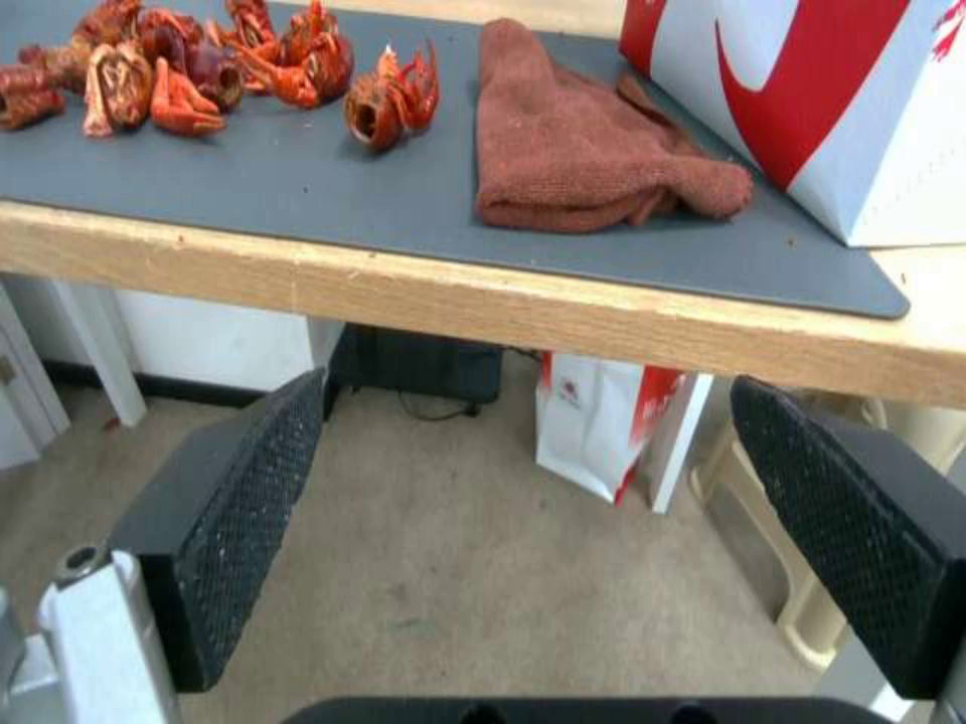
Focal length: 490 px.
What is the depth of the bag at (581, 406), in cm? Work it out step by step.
Actual size ~ 24.5 cm
Opposite edges: (538, 385), (649, 439)
Size in the image = sqrt((649 - 538)**2 + (439 - 385)**2) = 123 px
Depth = focal length * actual size / size in the image = 490 * 24.5 / 123 = 97.6 cm
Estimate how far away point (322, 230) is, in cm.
21.5
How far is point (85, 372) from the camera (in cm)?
116.0
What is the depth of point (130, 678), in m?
0.060
